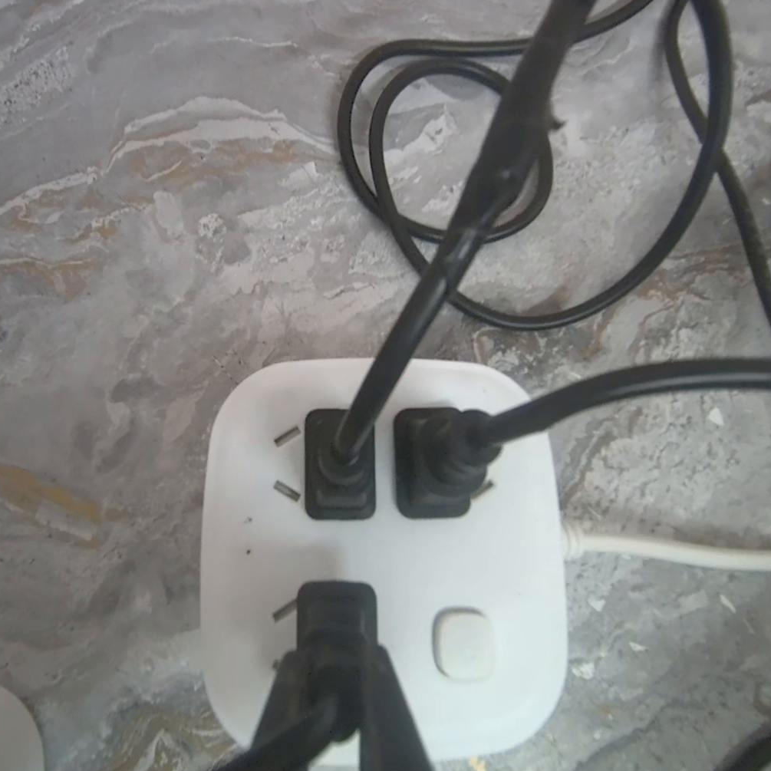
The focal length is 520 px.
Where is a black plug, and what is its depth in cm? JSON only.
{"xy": [443, 459], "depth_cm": 11.4}
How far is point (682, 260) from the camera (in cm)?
18.9
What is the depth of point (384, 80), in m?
0.19
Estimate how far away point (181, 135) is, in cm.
18.2
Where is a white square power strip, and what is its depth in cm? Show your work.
Pixel: (463, 577)
Edge pixels: (201, 559), (562, 559)
Span in the image = 562 − 201 = 361 px
Actual span ≈ 9.4 cm
Distance = focal length × actual span / span in the image = 520 × 9.4 / 361 = 13.5 cm
